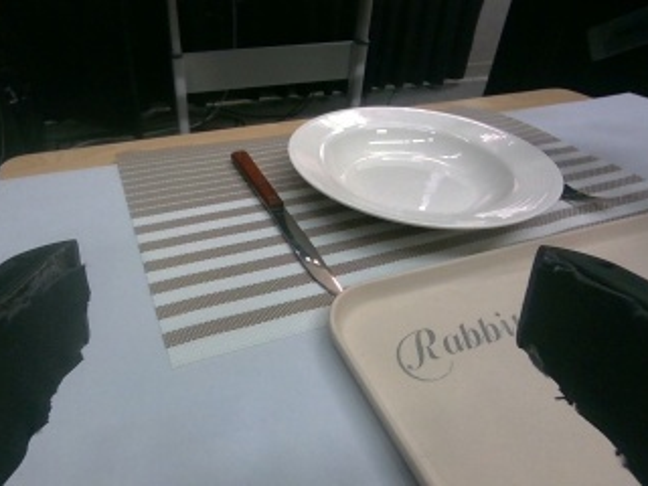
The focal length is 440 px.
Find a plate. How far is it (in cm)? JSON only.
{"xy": [424, 167], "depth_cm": 40.1}
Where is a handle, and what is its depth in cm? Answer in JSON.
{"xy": [241, 160], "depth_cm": 40.2}
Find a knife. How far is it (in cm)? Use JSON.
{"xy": [306, 254], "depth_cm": 30.7}
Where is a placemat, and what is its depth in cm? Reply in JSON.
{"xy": [237, 298], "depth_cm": 27.4}
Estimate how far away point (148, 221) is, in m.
0.34
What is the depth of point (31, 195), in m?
0.37
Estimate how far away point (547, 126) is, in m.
0.50
